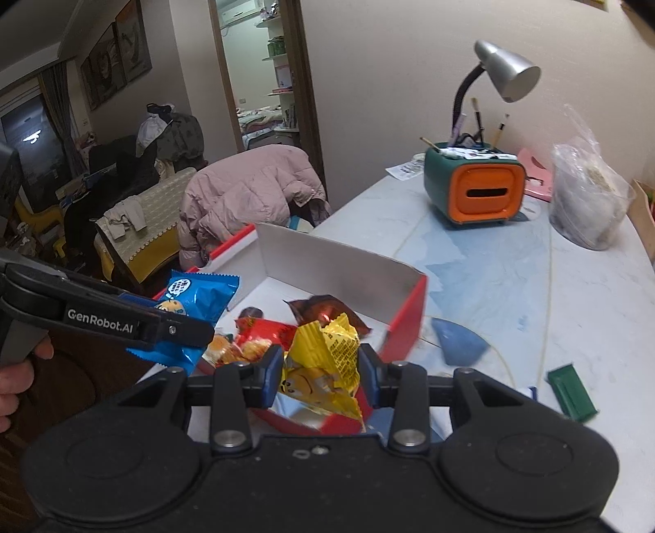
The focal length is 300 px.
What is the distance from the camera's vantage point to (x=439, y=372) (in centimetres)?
34.1

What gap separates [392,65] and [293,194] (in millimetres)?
598

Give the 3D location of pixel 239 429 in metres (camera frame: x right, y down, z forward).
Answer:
(-0.018, 0.033, 0.060)

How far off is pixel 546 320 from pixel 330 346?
1.337 feet

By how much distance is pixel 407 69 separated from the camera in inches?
32.66

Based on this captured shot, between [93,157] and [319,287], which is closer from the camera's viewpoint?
[319,287]

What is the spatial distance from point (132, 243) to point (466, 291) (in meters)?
1.680

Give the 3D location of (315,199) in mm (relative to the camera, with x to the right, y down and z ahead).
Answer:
(-25, -299, 1114)

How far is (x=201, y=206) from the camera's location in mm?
1029

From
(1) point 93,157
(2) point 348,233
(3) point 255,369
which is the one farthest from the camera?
(1) point 93,157

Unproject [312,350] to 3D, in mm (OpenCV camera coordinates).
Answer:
(-4, 31, 130)

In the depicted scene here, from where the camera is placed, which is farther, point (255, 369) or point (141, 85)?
point (141, 85)

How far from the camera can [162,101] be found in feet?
5.551

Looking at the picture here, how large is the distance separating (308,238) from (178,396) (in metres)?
0.350

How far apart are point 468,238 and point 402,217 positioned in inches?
5.94

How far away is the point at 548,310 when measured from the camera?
377mm

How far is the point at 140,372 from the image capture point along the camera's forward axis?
1198mm

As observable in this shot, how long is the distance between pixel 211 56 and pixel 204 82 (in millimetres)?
201

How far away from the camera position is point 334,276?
42.1cm

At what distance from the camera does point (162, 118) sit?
5.176 feet

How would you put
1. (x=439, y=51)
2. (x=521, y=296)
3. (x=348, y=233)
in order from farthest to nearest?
(x=439, y=51) → (x=348, y=233) → (x=521, y=296)

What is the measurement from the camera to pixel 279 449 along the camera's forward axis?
55 mm
